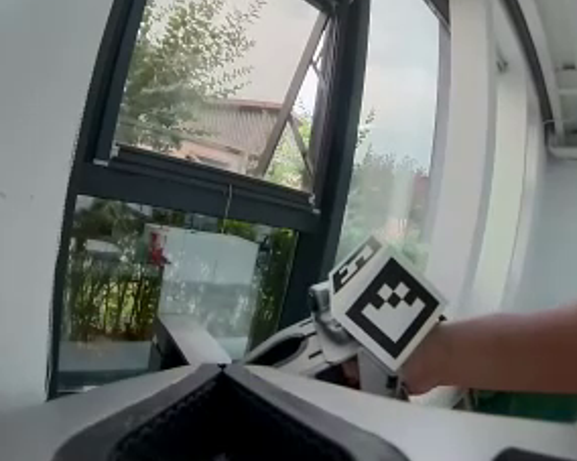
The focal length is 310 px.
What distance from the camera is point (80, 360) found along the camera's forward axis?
70.8 centimetres

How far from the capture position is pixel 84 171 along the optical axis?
0.536 m

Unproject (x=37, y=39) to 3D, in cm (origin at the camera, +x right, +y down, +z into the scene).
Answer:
(-29.3, -23.8, 25.4)

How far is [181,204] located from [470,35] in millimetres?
1783

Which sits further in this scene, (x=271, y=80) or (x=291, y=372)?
(x=271, y=80)

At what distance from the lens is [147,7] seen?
612mm

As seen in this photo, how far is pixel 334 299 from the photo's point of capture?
0.751 feet

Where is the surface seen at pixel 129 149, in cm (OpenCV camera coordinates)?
(-34.2, -18.0, 59.3)

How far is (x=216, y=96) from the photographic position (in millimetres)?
784

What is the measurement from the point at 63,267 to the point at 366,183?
1.220m

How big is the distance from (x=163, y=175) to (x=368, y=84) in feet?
3.468

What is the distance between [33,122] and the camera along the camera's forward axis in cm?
27.2

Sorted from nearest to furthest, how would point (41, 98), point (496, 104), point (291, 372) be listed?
point (291, 372) → point (41, 98) → point (496, 104)

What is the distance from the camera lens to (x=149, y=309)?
819mm

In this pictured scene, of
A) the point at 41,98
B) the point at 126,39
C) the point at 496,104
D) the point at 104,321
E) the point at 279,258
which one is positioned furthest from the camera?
the point at 496,104

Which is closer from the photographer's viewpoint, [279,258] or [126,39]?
[126,39]

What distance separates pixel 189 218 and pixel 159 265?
6.36 inches

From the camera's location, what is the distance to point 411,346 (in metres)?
0.212

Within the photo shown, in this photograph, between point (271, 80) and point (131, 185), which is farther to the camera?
point (271, 80)

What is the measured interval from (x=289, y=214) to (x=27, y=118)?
28.69 inches

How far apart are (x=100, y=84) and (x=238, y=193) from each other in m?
0.428

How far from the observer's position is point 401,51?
4.813ft

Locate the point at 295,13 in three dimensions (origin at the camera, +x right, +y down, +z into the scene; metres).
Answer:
(0.053, -0.740, 0.928)
